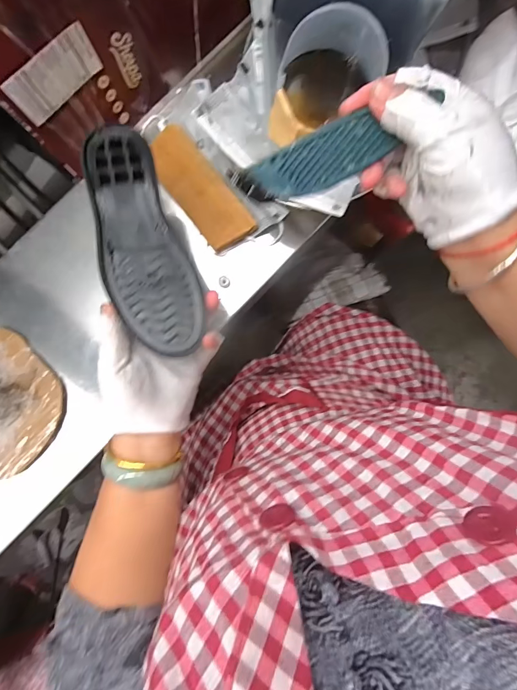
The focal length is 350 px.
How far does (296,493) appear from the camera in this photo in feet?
0.814

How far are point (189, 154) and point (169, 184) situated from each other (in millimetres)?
39

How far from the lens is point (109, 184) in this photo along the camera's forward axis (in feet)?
0.907

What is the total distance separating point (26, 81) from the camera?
0.264 meters

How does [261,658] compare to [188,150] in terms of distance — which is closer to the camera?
[261,658]

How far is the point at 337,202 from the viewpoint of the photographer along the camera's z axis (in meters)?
0.322

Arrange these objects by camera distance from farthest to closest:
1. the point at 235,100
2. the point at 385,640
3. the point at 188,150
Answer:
the point at 188,150
the point at 235,100
the point at 385,640

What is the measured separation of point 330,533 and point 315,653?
55 mm

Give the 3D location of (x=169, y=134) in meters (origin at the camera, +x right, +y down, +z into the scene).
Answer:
(-0.100, -0.236, 0.375)

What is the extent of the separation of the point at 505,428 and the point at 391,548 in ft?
0.389

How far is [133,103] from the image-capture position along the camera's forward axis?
39.6 centimetres

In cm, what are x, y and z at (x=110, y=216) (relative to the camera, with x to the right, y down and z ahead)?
(-12.2, -10.6, 27.8)

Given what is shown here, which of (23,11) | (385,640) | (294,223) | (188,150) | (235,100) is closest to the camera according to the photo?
(385,640)

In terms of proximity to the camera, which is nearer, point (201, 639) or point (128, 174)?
point (201, 639)

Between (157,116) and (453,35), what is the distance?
1.046 feet

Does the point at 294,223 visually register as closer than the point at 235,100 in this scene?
No

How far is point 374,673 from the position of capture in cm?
18.4

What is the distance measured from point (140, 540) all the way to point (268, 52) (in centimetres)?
45.4

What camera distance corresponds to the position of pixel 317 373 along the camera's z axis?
493 mm

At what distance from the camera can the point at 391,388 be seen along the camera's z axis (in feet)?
1.448

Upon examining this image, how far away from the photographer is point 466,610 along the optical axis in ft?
0.552

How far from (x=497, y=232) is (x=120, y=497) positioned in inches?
13.33

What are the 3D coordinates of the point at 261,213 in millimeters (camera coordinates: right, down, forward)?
(3, -146, 380)
